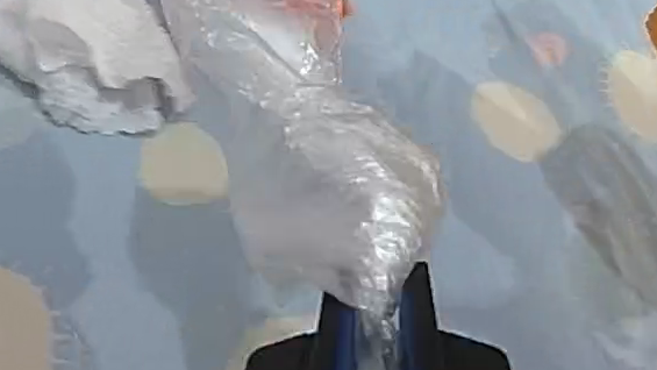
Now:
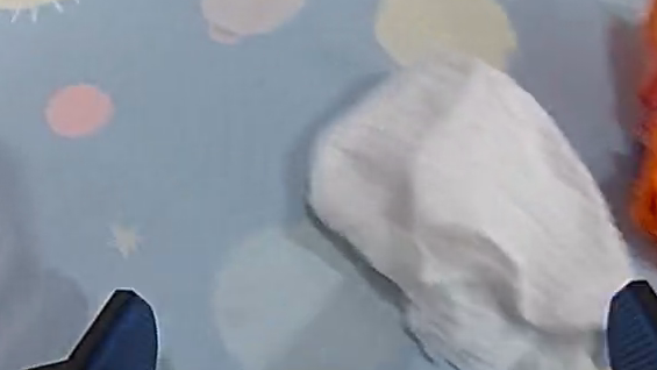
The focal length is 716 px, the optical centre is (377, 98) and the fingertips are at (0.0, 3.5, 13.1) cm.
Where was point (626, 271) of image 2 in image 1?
[168, 50]
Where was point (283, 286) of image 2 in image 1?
out of view
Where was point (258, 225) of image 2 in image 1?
out of view
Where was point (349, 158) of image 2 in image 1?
[2, 15]
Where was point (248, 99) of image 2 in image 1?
out of view
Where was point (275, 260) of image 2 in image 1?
out of view
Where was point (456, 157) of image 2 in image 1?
out of view
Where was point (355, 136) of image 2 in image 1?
[5, 2]
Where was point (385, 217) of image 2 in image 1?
[23, 43]
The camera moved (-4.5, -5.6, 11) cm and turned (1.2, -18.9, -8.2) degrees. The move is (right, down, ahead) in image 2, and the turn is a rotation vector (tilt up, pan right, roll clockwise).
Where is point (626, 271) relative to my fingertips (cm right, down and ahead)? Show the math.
In image 1: (168, 50)
Lens distortion: noticeable, but triangulation still works here
Corrected for the turn = (168, 50) rotated by (-1.2, 18.9, 8.2) degrees = (417, 55)
Shift in y = 55 − 271 = -216 px
Pixels from centre = 55 − 98 = -43 px
Depth = (focal length × move down − pixels from centre × move ahead) ÷ shift = (716 × (-5.6) − (-43) × 11) ÷ (-216) = (-4009.6 − (-473)) ÷ (-216) = -3536.6 ÷ (-216) = 16.4 cm
Right of the camera ≈ 6.1 cm
Down from the camera ≈ 4.2 cm
Offset = (right, down, depth) − fingertips = (6.1, 4.2, 16.4) − (0.0, 3.5, 13.1) = (6.1, 0.7, 3.3) cm
Between the fingers? no
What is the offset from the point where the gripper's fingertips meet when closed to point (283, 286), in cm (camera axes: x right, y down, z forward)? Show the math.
In image 1: out of view, so can't triangulate
Depth ≈ 16.7 cm
Right of the camera ≈ -2.3 cm
Down from the camera ≈ 4.5 cm
Offset = (right, down, depth) − fingertips = (-2.3, 4.5, 16.7) − (0.0, 3.5, 13.1) = (-2.3, 1.0, 3.6) cm
Between the fingers? no
